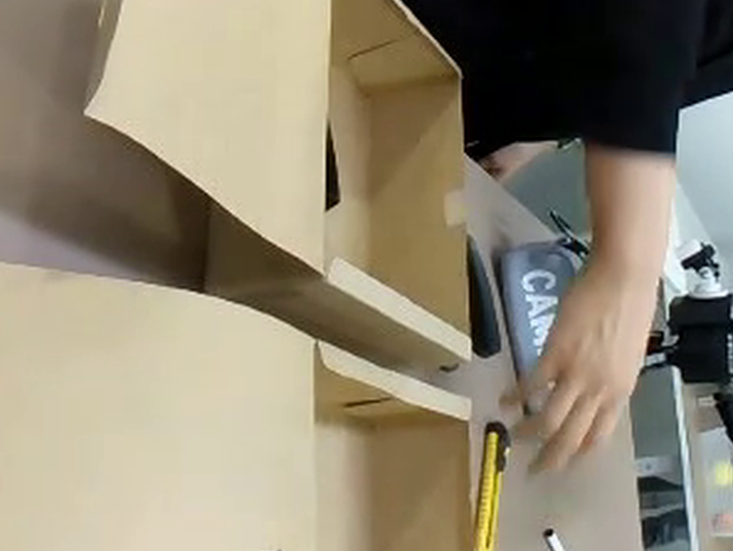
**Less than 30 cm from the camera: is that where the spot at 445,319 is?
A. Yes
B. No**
B. No

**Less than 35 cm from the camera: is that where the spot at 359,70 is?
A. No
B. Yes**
A. No

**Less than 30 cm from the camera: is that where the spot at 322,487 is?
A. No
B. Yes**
A. No

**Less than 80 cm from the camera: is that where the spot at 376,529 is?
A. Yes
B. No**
A. Yes

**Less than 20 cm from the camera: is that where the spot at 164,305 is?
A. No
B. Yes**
A. No

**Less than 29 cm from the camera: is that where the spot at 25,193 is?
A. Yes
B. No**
B. No

